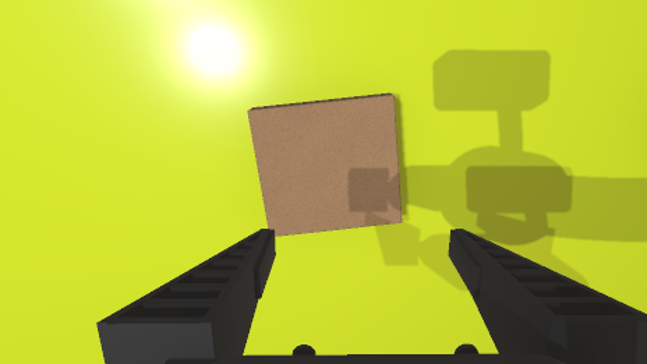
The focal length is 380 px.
(1) Ignoring left-right and up-down, how far ahead of the fingers along the tool axis is the box at column 328, row 163, in inches? Digits only.
Solution: 4.6
(2) How far do I need to slide sideways to line up with the box at column 328, row 163, in inches? Digits only. Positive means right.
Solution: -0.7
(3) What is the projected distance from the fingertips to pixel column 140, row 188 along the approach direction, in inches? Digits only.
Solution: 5.4
(4) Left or right: where is pixel column 166, row 155 relative to the jaws?
Solution: left
